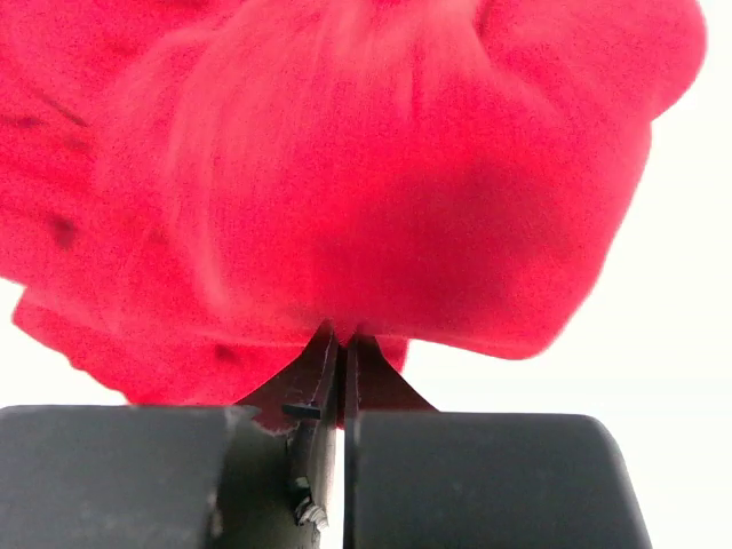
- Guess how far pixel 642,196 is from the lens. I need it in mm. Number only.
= 185
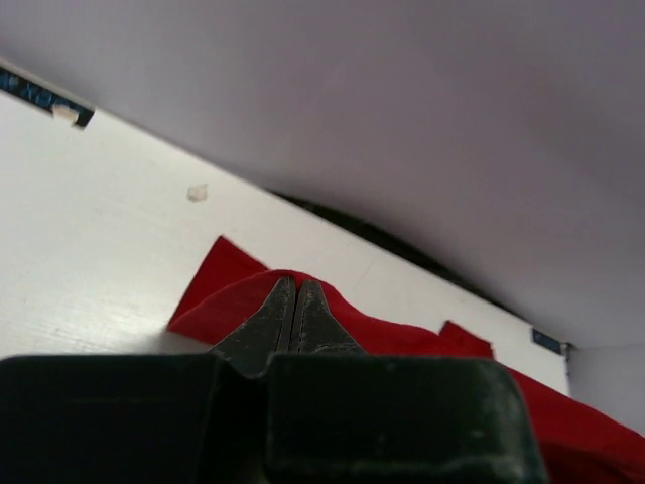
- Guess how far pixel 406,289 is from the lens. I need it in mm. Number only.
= 670
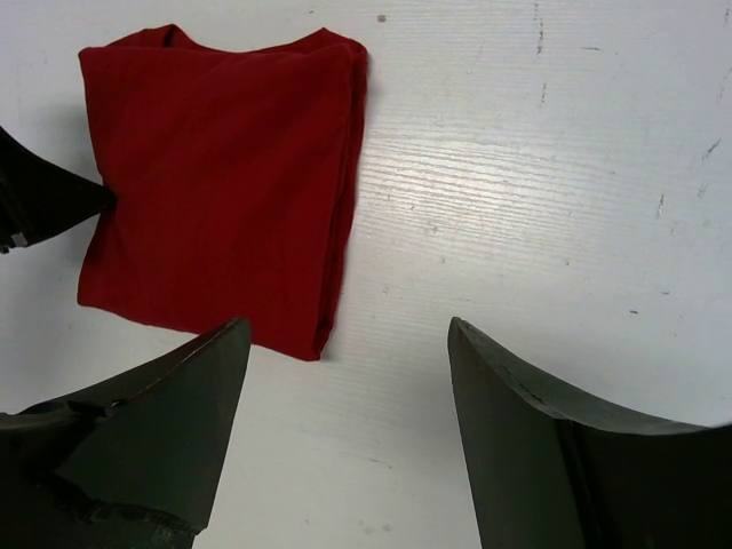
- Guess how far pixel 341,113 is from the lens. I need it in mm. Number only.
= 302
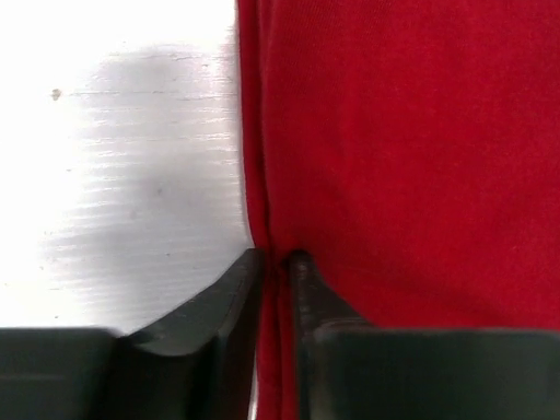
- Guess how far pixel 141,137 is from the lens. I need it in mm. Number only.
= 127
